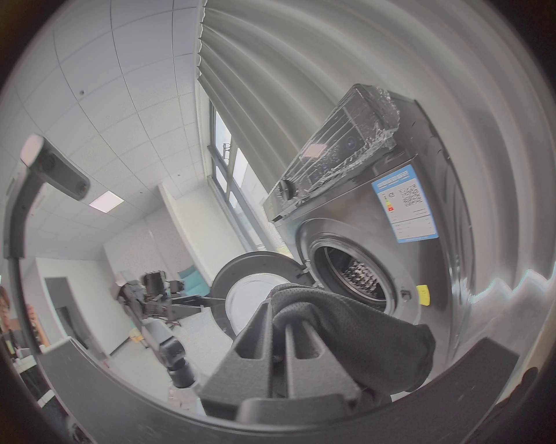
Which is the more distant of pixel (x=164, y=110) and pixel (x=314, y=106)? Pixel (x=164, y=110).
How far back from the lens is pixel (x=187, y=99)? ~1.59 m.
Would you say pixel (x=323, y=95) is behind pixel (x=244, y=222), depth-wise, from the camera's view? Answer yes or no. No.
